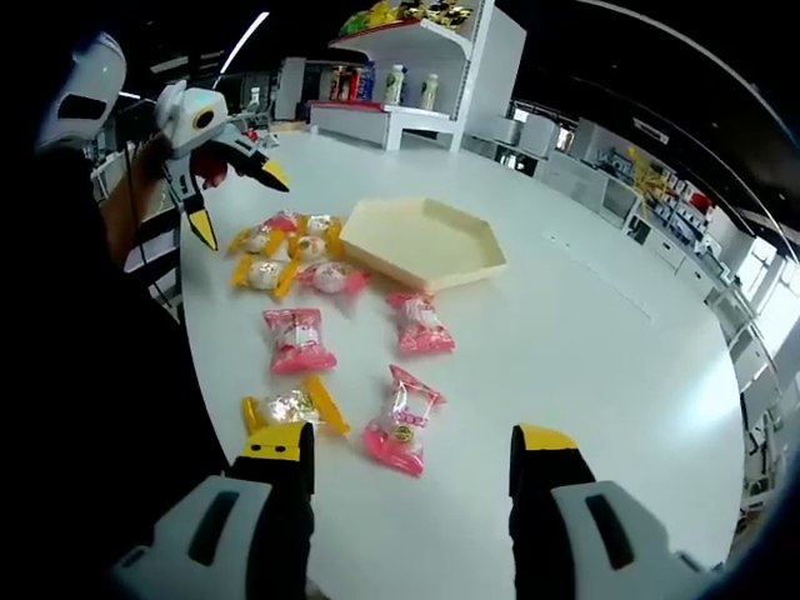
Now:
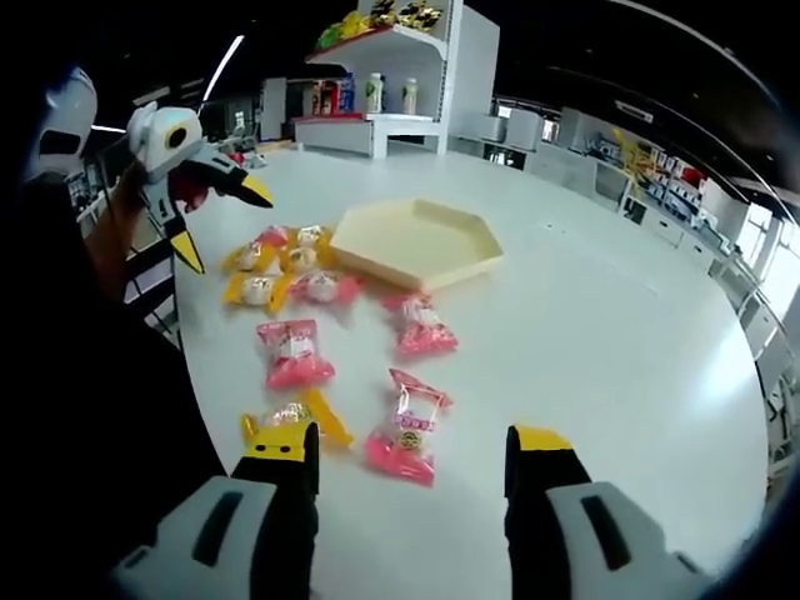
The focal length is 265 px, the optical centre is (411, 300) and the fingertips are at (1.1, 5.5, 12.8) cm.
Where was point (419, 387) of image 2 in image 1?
[416, 385]
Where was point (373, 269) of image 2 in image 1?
[379, 265]
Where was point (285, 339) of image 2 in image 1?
[291, 327]
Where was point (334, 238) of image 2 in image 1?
[343, 230]
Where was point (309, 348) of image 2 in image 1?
[313, 337]
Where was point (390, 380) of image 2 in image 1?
[389, 376]
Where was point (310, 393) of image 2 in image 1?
[311, 381]
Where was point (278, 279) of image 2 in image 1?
[285, 265]
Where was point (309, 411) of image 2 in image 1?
[310, 399]
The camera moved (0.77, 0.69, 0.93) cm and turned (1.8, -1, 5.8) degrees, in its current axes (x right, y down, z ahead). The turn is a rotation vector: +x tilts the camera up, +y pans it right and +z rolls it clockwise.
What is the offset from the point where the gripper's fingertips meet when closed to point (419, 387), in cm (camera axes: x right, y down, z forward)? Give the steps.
In image 1: (416, 385)
Lens distortion: small
Without the rotation = (416, 385) rotated by (-1.8, 1, -5.8) degrees = (430, 393)
Shift in x = 430 − 419 = 11 px
Pixels from centre = 430 − 411 = 19 px
Depth = (focal length × move right − pixels from centre × move ahead) / shift = (265 × 0.77 − 19 × 0.93) / 11 = (204.05 − 17.67) / 11 = 186.38 / 11 = 16.9 cm
Right of the camera ≈ 0.6 cm
Down from the camera ≈ 5.7 cm
From the fingertips = (right, down, depth) − fingertips = (0.6, 5.7, 16.9) − (1.1, 5.5, 12.8) = (-0.5, 0.2, 4.1) cm
Between the fingers? no
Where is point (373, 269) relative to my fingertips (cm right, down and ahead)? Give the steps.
In image 1: (379, 265)
Lens distortion: small
Without the rotation = (379, 265) rotated by (-1.8, 1, -5.8) degrees = (381, 277)
Shift in x = 381 − 373 = 8 px, too small to triangulate
Depth ≈ 25.7 cm
Right of the camera = (x − centre x) × depth / focal length = (373 − 411) × 25.7 / 265 = -3.7 cm
Down from the camera = (y − centre y) × depth / focal length = (269 − 300) × 25.7 / 265 = -3.0 cm
From the fingertips = (right, down, depth) − fingertips = (-3.7, -3.0, 25.7) − (1.1, 5.5, 12.8) = (-4.8, -8.5, 12.9) cm
Between the fingers? no
